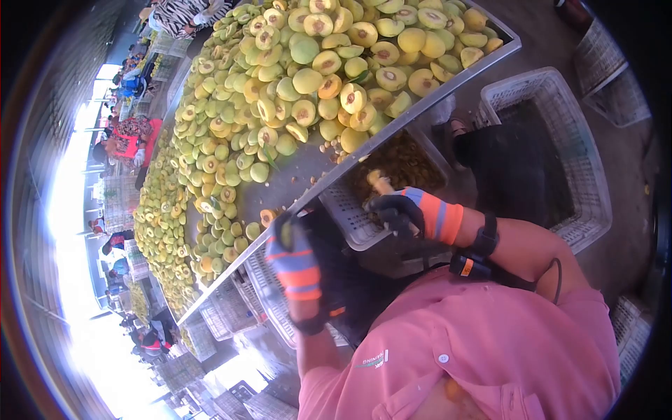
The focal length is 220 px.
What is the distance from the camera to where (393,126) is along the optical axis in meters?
0.36

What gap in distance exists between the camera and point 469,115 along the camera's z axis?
661 mm

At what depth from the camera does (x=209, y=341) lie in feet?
6.37

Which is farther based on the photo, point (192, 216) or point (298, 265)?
point (192, 216)

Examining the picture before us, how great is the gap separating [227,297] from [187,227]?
0.54 metres

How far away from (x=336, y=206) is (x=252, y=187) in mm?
273

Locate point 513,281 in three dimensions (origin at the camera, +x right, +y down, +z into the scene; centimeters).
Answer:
(30.1, 10.4, 27.5)

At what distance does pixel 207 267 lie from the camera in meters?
0.71

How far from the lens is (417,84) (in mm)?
335

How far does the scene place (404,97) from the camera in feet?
1.16

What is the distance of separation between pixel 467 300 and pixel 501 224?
132 millimetres

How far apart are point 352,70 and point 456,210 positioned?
0.32 metres

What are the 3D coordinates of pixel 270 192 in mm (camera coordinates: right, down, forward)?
(-199, -84, 585)

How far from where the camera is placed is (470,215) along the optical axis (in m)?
0.28

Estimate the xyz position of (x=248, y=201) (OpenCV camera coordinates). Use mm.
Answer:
(-296, -68, 641)

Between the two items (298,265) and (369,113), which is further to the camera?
(369,113)

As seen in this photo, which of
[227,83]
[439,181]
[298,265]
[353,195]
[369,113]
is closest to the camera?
[298,265]

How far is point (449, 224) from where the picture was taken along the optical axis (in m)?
0.29

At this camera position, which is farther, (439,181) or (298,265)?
(439,181)

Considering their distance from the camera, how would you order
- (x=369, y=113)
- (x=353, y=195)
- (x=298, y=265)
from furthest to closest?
(x=353, y=195), (x=369, y=113), (x=298, y=265)

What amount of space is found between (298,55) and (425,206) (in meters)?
0.36

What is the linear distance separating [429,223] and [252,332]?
1.65 meters

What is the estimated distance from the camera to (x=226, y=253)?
660 millimetres
